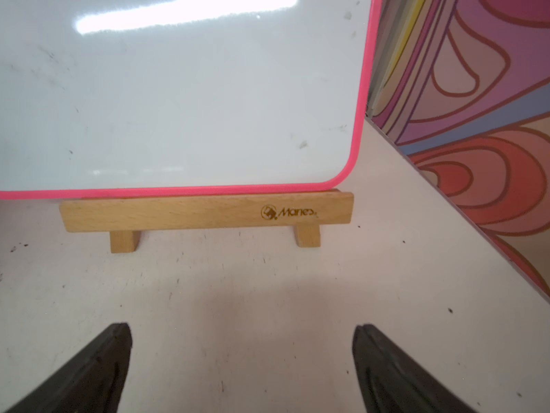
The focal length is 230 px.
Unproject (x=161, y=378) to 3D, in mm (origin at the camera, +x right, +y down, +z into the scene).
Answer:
(-69, 96, 132)

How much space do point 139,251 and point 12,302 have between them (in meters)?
0.087

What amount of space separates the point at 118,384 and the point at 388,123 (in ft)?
1.473

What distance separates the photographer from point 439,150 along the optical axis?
1.082 ft

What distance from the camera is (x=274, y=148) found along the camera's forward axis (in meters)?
0.170

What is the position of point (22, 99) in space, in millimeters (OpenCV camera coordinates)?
(-163, -65, 130)

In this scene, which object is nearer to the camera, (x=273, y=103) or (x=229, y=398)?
(x=229, y=398)

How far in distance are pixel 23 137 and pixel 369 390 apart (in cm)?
23.5

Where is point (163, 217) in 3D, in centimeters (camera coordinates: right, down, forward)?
(-8.1, 0.7, 15.8)

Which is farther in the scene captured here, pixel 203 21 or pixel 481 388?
pixel 481 388

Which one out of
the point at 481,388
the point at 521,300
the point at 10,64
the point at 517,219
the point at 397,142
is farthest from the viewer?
the point at 397,142

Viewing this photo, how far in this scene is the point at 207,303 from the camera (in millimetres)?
163

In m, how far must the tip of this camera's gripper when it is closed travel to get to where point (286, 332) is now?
0.072

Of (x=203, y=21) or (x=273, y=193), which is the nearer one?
(x=203, y=21)

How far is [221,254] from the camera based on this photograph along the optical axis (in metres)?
0.188

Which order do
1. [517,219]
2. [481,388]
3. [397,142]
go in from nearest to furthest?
[481,388], [517,219], [397,142]

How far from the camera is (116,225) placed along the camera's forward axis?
0.150 m

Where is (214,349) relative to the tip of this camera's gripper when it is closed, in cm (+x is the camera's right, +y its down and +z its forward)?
(-2.8, 3.5, 5.0)

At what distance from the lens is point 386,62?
399mm

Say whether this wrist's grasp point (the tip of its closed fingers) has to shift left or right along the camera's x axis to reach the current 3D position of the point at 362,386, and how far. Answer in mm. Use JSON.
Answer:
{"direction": "right", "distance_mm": 43}

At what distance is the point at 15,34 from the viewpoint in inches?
4.70

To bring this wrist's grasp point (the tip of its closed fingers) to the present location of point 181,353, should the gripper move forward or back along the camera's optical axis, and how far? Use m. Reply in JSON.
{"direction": "forward", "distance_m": 0.046}

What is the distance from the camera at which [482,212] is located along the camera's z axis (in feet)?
0.948

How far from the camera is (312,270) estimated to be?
0.622 feet

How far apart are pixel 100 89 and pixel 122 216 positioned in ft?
0.258

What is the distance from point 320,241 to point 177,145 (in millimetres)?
138

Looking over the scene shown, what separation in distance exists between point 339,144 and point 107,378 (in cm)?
17.7
